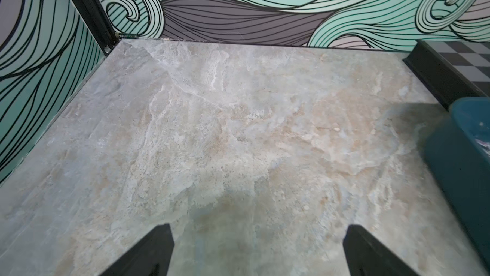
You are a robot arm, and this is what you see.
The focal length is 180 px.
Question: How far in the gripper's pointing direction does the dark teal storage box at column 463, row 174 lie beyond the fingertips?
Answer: To be level with the dark teal storage box at column 463, row 174, the gripper must still advance 8.8 cm.

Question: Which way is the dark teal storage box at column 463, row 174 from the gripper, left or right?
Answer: In the photo, the dark teal storage box at column 463, row 174 is found to the right of the gripper.

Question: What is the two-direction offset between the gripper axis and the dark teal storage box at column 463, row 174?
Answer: The sideways and vertical offset from the gripper's axis to the dark teal storage box at column 463, row 174 is 21.6 cm to the right and 3.9 cm down.

